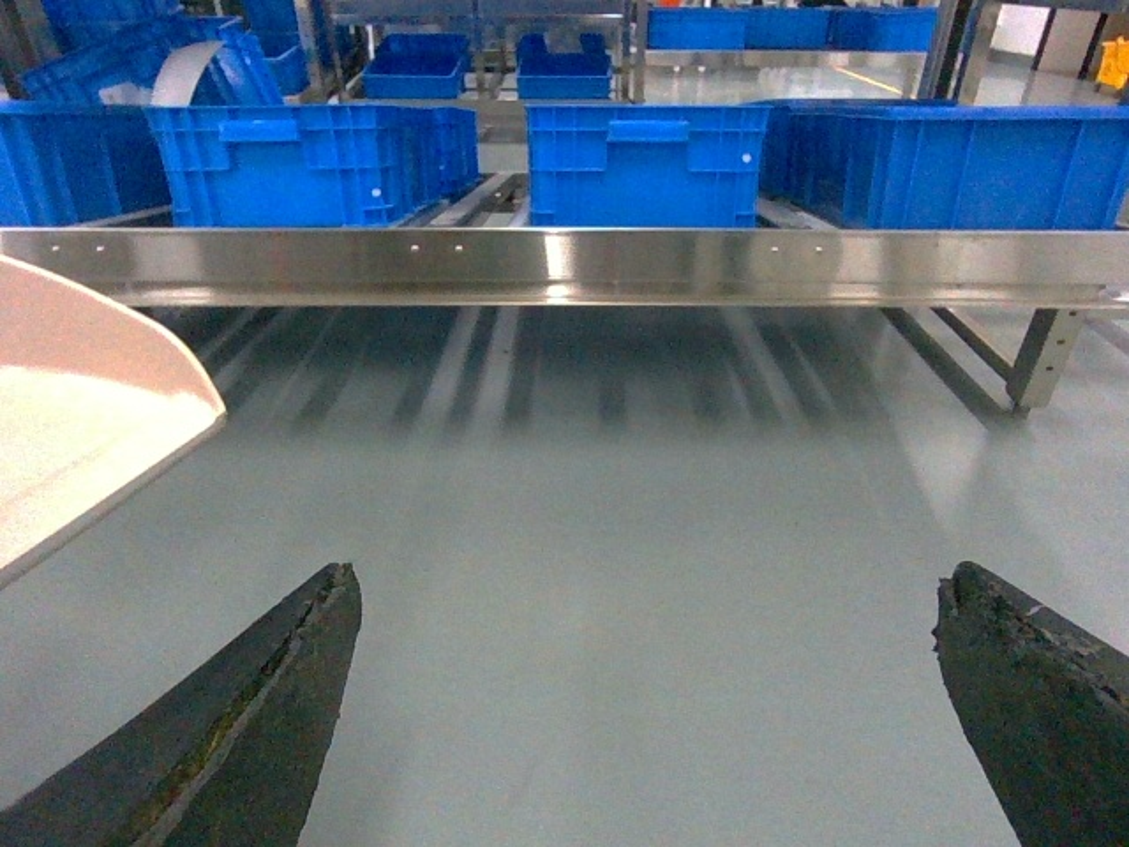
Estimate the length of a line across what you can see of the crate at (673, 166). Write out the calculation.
Real size ~ 29.4 cm
Edges: (531, 166), (757, 166)
Size in the image = 757 - 531 = 226 px
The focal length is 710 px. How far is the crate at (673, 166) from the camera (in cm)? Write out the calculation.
Distance from the camera = focal length * real size / size in the image = 710 * 29.4 / 226 = 92.4 cm
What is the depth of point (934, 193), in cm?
92.2
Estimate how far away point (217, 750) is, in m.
0.067
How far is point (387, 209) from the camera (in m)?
1.011
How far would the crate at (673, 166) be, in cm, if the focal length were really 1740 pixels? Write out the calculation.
Distance from the camera = focal length * real size / size in the image = 1740 * 29.4 / 226 = 226.4 cm
